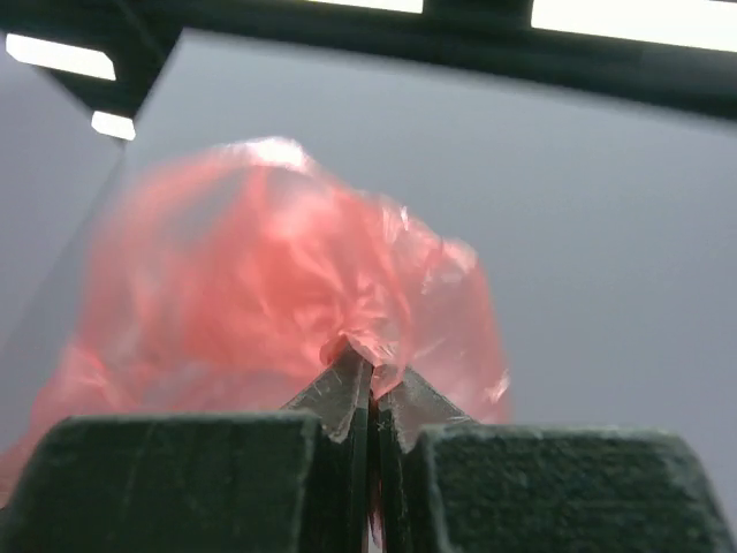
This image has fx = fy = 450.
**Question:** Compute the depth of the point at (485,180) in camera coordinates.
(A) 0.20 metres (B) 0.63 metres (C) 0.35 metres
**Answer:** B

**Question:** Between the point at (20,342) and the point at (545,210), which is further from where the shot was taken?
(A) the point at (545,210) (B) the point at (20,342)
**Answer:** B

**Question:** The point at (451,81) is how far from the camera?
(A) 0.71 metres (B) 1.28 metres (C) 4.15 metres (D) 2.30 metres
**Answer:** A

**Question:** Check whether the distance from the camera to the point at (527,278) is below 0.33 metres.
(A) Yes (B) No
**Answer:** B

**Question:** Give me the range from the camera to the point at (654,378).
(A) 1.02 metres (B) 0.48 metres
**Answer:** B

